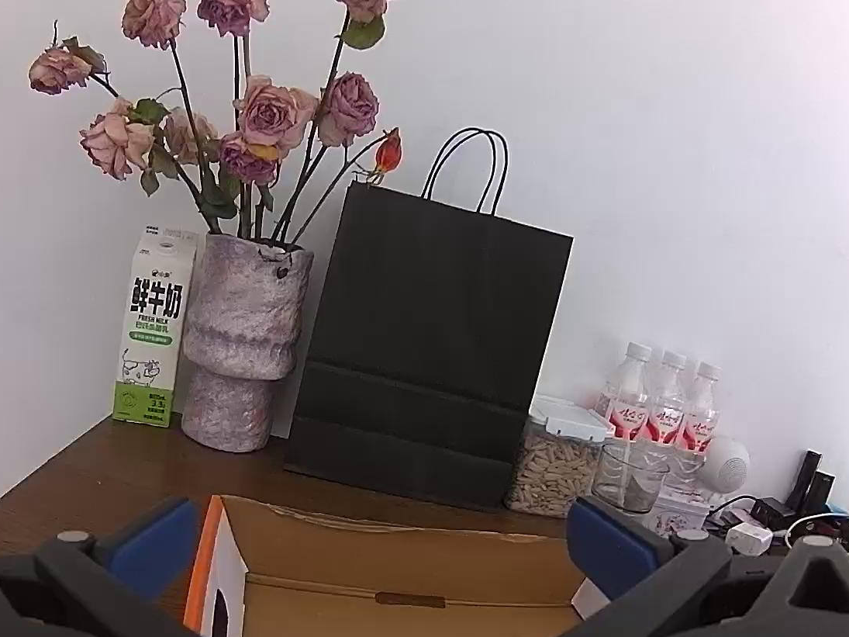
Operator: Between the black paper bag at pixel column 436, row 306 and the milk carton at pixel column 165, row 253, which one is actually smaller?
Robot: milk carton
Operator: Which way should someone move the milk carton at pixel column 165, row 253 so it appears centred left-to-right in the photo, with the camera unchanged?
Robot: right
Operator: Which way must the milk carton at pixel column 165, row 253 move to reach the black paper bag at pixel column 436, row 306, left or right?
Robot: right
